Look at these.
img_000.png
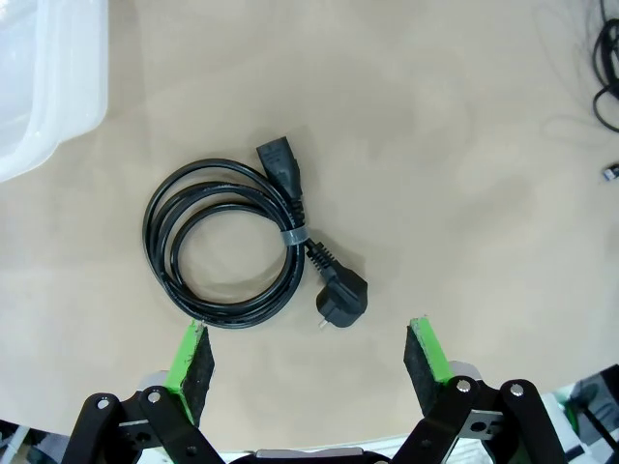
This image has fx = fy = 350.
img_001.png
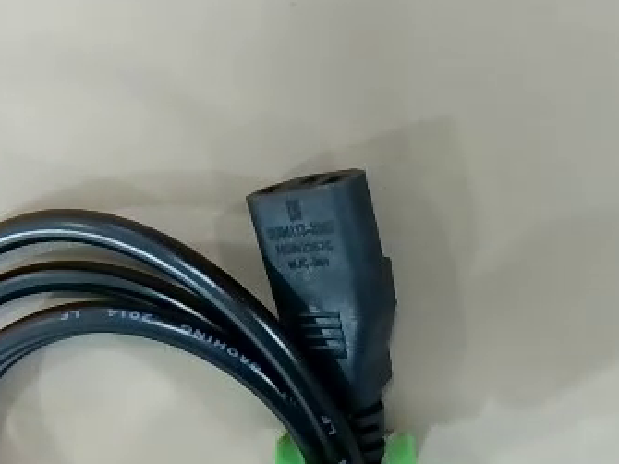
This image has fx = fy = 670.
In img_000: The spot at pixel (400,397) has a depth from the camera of 14 in.
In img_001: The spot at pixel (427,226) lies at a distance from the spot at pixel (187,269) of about 2 in.
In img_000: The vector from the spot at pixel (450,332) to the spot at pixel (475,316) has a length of 1 in.
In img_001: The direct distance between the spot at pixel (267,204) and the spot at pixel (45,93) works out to 2 in.
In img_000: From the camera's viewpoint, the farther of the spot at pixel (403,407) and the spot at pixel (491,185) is the spot at pixel (403,407).
